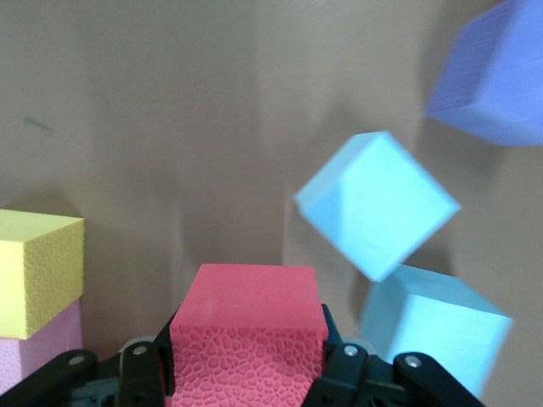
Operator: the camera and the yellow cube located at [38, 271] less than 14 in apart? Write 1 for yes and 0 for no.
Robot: 1
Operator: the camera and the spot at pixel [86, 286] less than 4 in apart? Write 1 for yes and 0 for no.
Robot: 0
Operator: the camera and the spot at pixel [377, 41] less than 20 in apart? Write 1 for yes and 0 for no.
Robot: 1
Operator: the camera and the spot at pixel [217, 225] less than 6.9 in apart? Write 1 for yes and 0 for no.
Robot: 0
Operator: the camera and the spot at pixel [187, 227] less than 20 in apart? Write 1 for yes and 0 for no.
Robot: 1
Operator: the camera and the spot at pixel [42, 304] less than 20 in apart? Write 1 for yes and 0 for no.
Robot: 1
